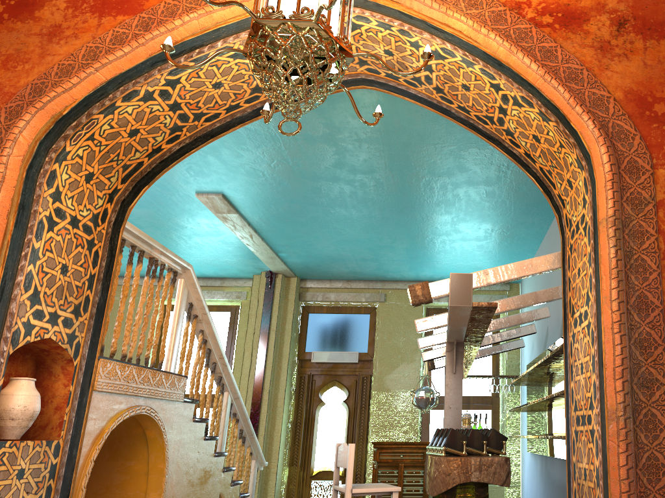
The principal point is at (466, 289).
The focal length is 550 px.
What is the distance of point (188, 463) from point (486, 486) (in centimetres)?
337

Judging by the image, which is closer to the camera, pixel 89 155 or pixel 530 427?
pixel 89 155

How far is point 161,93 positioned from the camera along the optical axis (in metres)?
3.97

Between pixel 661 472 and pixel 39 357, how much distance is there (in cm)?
422

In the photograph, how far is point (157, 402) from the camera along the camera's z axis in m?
5.13

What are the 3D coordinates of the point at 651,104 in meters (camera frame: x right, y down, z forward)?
(1.21, -1.22, 3.67)

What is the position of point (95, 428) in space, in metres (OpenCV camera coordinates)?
(-2.81, 1.07, 4.22)

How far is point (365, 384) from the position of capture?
10915 mm

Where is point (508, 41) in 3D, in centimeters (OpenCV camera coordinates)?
(26, -163, 366)

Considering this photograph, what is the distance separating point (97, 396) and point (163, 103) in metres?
2.27

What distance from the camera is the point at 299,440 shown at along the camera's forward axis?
418 inches

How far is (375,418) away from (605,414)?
26.3ft

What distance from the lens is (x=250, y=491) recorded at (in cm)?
802

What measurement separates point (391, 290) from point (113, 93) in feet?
25.3

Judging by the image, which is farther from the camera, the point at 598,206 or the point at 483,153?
the point at 483,153

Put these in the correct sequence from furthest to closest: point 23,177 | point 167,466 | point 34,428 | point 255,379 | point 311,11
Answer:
point 255,379 > point 167,466 > point 34,428 > point 23,177 > point 311,11

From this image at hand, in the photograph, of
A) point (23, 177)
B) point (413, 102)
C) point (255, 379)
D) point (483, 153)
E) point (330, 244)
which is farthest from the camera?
point (255, 379)

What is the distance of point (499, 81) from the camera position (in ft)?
13.0

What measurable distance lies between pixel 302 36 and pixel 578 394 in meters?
2.78

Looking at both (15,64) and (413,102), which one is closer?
(15,64)

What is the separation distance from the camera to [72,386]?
3928 millimetres

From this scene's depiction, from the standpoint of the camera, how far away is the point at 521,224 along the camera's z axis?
823cm

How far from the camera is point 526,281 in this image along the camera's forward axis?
10.5 m
